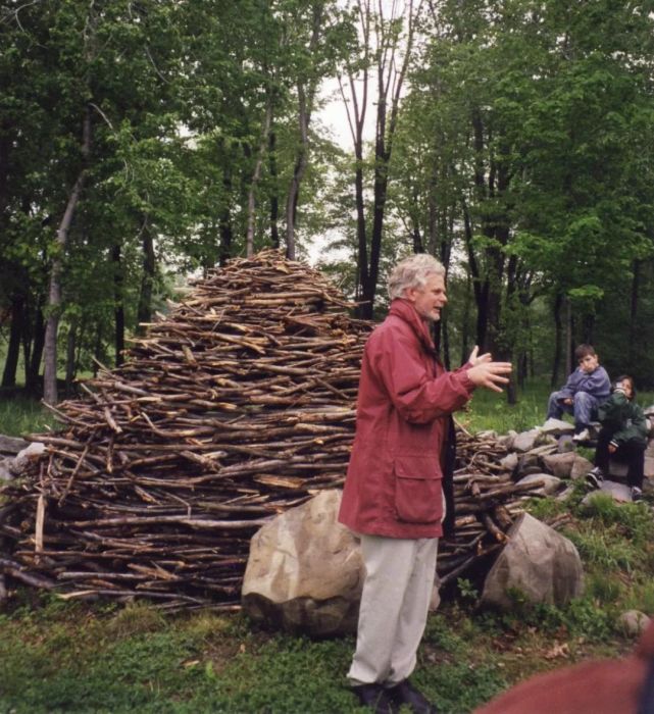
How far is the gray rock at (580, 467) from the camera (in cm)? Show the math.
Opposite edges: (578, 454), (578, 480)
True span ≈ 28.7 cm
Span in pixels = 480 − 454 = 26 px
Focal length ≈ 730 px
Distance = focal length × true span ÷ span in pixels = 730 × 28.7 ÷ 26 = 805.8 cm
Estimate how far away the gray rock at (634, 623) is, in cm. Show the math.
Opposite edges: (618, 623), (650, 623)
True span ≈ 21.1 cm
Span in pixels = 650 − 618 = 32 px
Distance = focal length × true span ÷ span in pixels = 730 × 21.1 ÷ 32 = 481.3 cm
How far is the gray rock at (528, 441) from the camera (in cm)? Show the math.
Opposite edges: (511, 444), (541, 434)
True span ≈ 39.8 cm
Span in pixels = √((541 − 511)² + (444 − 434)²) = 32 px
Distance = focal length × true span ÷ span in pixels = 730 × 39.8 ÷ 32 = 907.9 cm
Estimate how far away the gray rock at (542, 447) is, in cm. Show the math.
Opposite edges: (527, 454), (554, 438)
True span ≈ 36.9 cm
Span in pixels = √((554 − 527)² + (454 − 438)²) = 31 px
Distance = focal length × true span ÷ span in pixels = 730 × 36.9 ÷ 31 = 868.9 cm
